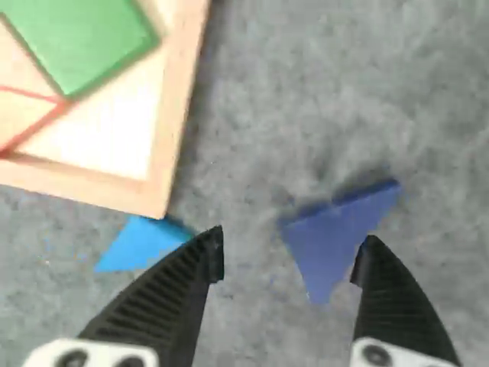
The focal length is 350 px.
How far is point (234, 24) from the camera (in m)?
0.117
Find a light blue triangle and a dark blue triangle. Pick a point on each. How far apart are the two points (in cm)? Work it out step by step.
Light blue triangle: at (147, 240), depth: about 13.9 cm
Dark blue triangle: at (323, 237), depth: about 14.2 cm
Offset across the image: about 7.1 cm
Depth offset = 14.2 - 13.9 = 0.3 cm
Straight-line distance = sqrt(offset across the image^2 + depth offset^2) = sqrt(7.1^2 + 0.3^2) = 7.1 cm
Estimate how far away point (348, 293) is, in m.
0.161
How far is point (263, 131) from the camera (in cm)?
13.2
